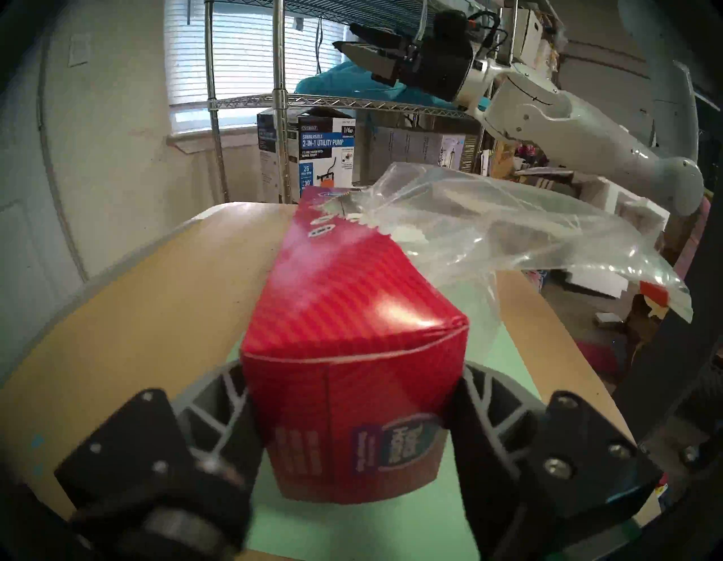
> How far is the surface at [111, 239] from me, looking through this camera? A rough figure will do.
83 centimeters
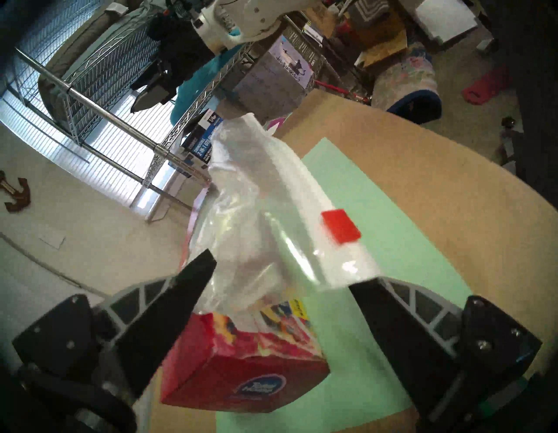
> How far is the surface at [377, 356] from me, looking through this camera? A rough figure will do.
11 centimeters
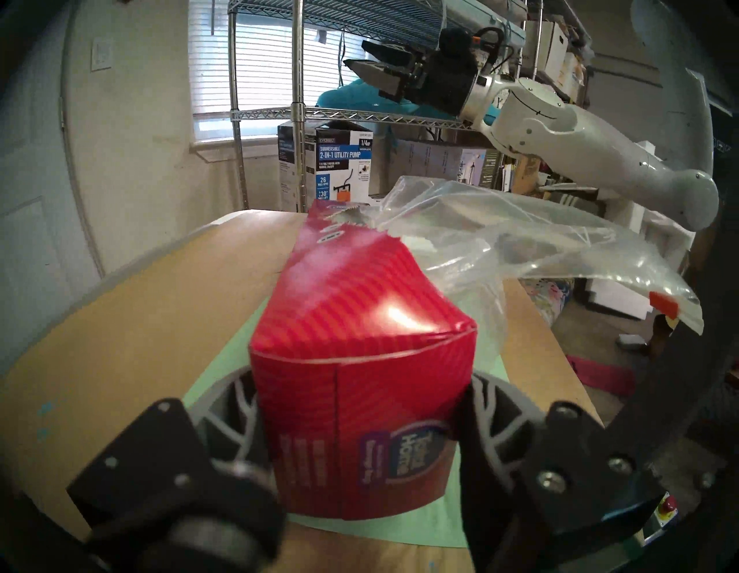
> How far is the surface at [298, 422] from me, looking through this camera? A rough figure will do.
8 centimeters
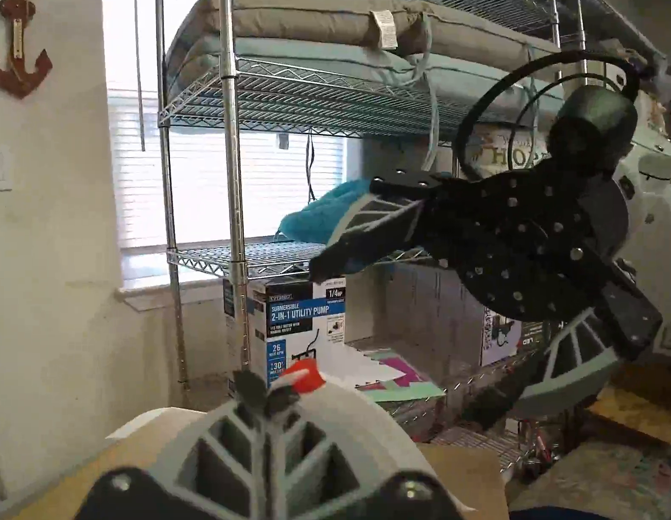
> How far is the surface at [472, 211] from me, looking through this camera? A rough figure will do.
22 centimeters
